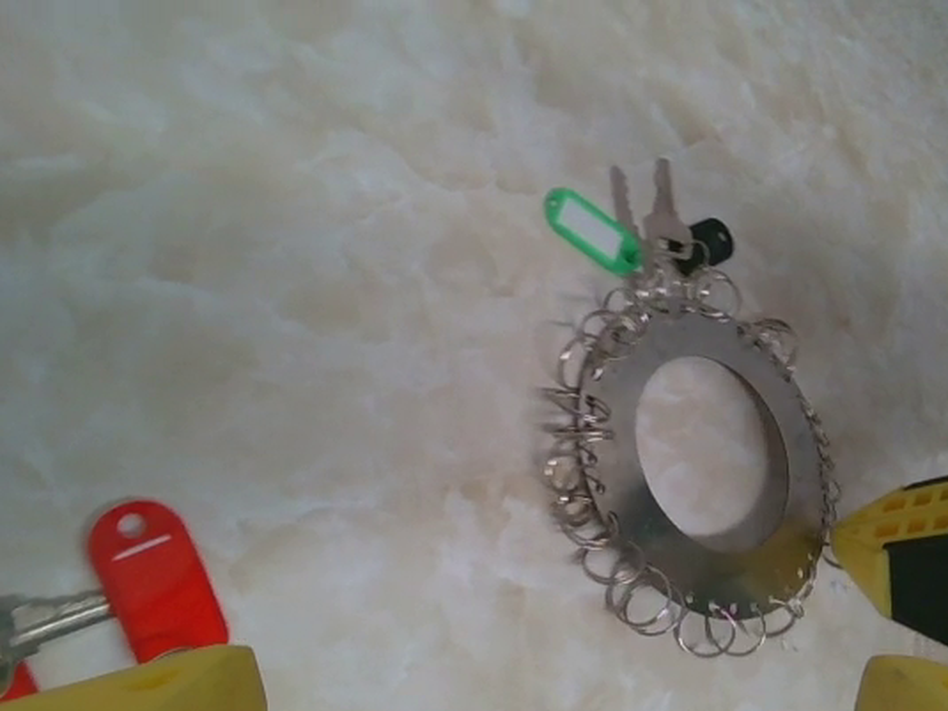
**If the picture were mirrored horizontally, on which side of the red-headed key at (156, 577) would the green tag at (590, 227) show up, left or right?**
left

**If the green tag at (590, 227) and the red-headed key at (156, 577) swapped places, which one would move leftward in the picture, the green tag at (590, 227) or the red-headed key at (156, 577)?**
the green tag

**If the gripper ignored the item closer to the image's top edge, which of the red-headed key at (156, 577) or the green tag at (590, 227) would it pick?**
the red-headed key

